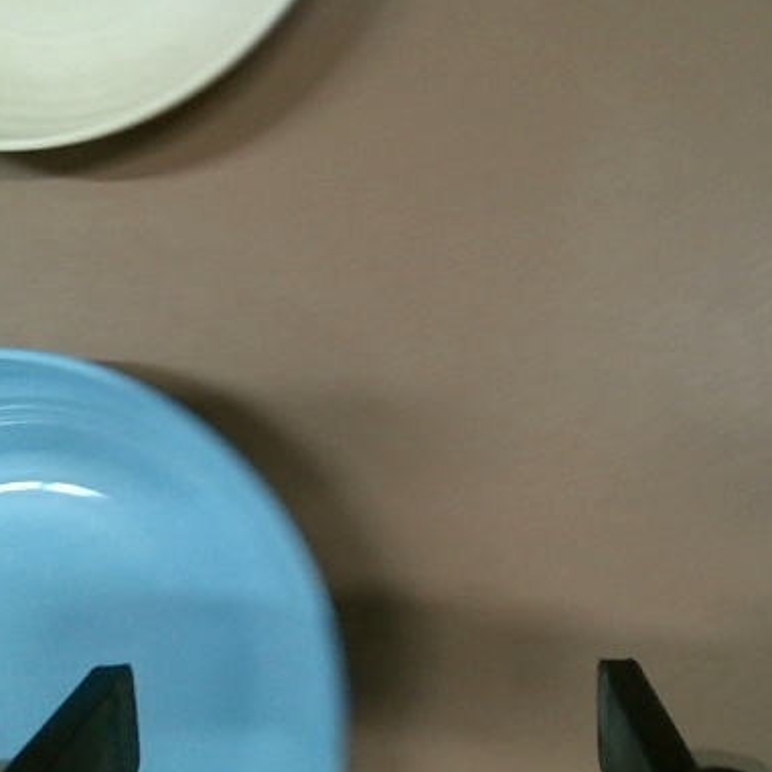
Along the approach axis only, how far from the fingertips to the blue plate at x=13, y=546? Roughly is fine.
72 millimetres
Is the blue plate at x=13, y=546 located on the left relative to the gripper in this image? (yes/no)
Yes
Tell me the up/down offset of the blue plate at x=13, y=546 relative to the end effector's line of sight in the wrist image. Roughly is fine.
Up 4 millimetres
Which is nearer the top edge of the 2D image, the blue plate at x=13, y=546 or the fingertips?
The blue plate at x=13, y=546
